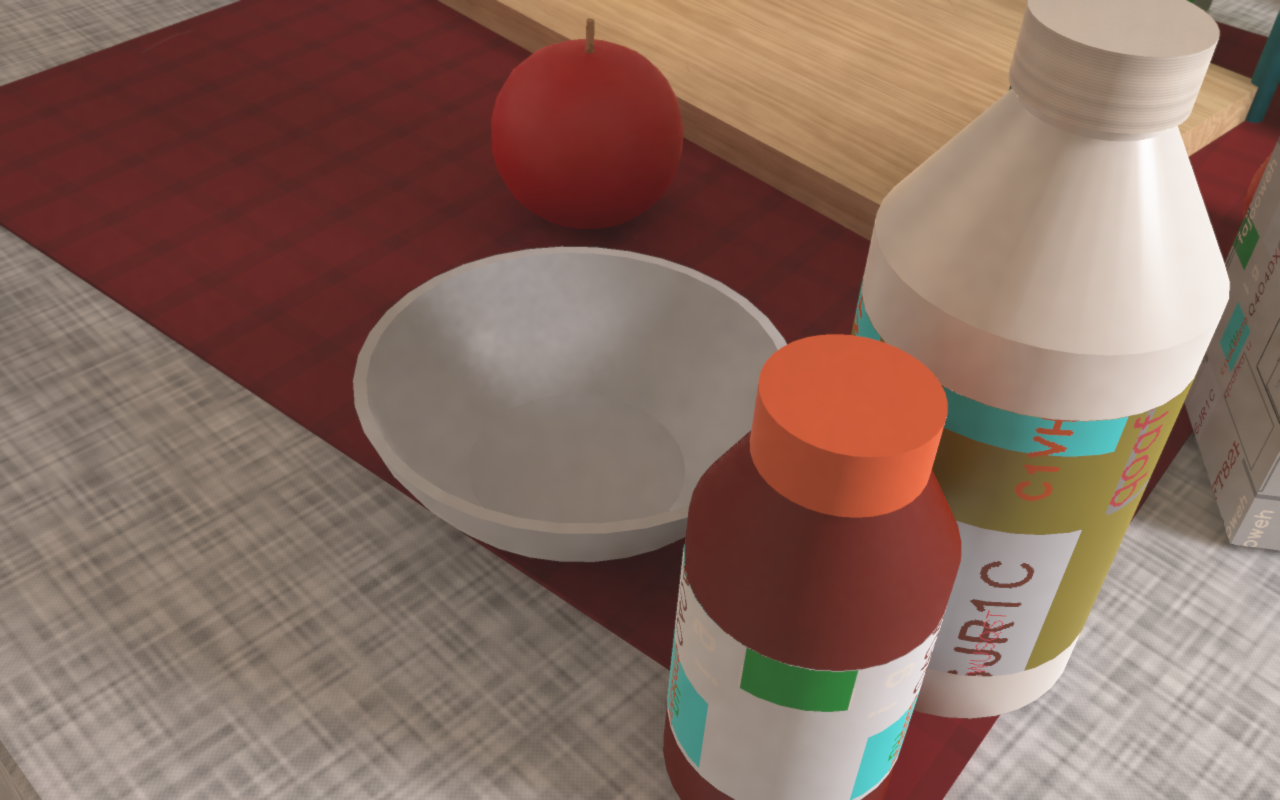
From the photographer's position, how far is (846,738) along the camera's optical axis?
0.721 feet

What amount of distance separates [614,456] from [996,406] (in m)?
0.127

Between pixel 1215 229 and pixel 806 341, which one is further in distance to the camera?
pixel 1215 229

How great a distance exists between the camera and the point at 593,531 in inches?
10.22

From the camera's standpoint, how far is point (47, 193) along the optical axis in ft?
1.343

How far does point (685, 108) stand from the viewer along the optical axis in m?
0.453

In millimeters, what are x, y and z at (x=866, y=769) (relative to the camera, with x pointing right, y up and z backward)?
(42, -68, -230)

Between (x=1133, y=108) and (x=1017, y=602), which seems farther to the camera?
(x=1017, y=602)

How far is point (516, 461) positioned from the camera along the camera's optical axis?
31.9 cm

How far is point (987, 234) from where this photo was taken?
0.684ft

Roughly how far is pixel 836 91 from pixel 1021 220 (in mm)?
271

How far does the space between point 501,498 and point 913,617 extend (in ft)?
0.435

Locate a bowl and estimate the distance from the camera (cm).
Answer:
(562, 396), 33.9 cm

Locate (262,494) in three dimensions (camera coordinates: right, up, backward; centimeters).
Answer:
(-9.5, -2.4, -31.3)

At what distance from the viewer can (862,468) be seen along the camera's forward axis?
0.188m

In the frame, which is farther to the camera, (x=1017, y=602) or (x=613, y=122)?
(x=613, y=122)

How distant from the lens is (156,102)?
0.459m

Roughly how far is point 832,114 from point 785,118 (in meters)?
0.018
